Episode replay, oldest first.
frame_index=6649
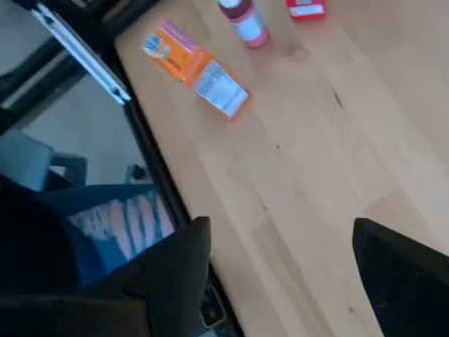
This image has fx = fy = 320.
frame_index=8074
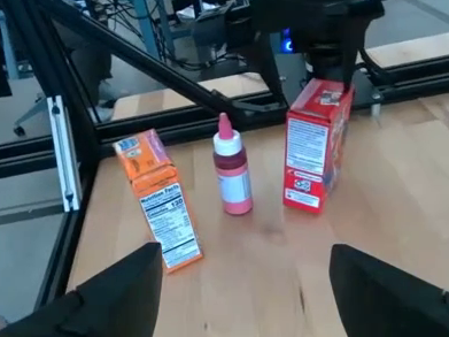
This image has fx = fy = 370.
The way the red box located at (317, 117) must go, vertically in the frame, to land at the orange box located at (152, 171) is down.
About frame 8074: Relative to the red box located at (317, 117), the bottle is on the left in the image.
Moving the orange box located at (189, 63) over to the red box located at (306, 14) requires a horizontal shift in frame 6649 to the right.
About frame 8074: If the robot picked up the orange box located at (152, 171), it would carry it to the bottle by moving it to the right in the frame.
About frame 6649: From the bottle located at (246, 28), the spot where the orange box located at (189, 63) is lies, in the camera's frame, 0.052m left, 0.067m down and 0.075m back.
